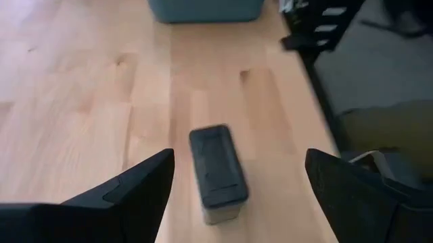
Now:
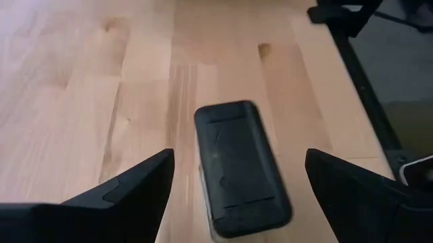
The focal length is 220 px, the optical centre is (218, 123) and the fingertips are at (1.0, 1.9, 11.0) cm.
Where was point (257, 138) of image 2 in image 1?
[228, 148]
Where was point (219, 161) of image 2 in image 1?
[204, 163]
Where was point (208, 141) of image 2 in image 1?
[198, 152]
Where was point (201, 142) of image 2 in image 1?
[193, 153]
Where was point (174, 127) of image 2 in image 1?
[175, 142]
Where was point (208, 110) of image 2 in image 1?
[197, 132]
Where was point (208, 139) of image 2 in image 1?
[198, 151]
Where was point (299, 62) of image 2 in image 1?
[272, 85]
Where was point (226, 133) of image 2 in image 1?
[209, 146]
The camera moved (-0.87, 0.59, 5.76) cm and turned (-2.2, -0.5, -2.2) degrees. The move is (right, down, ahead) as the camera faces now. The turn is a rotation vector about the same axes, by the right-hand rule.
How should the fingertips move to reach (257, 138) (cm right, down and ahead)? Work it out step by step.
Same point in image 1: (228, 148)
Lens distortion: small
Without the rotation = (228, 148) rotated by (2.2, 0.5, 2.2) degrees = (229, 140)
Parallax in x = 229 - 257 = -28 px
Pixels from centre = 229 - 218 = 11 px
Depth = (focal length · move right - pixels from centre · move ahead) / parallax = (220 · (-0.87) - 11 · 5.76) / (-28) = (-191.4 - 63.36) / (-28) = -254.76 / (-28) = 9.1 cm
Right of the camera = (x - centre x) · depth / focal length = (257 - 218) · 9.1 / 220 = 1.6 cm
Down from the camera = (y - centre y) · depth / focal length = (138 - 123) · 9.1 / 220 = 0.6 cm
Offset = (right, down, depth) - fingertips = (1.6, 0.6, 9.1) - (1.0, 1.9, 11.0) = (0.6, -1.3, -1.9) cm
If I closed now, would that point be between the fingertips? no
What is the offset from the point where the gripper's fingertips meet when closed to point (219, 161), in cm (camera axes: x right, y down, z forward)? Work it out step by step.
Same point in image 1: (204, 163)
Lens distortion: small, but the point shifts too little to triangulate reliably
Depth ≈ 8.7 cm
Right of the camera = (x - centre x) · depth / focal length = (219 - 218) · 8.7 / 220 = 0.0 cm
Down from the camera = (y - centre y) · depth / focal length = (161 - 123) · 8.7 / 220 = 1.5 cm
Offset = (right, down, depth) - fingertips = (0.0, 1.5, 8.7) - (1.0, 1.9, 11.0) = (-1.0, -0.4, -2.3) cm
If I closed now, would that point be between the fingertips? maybe
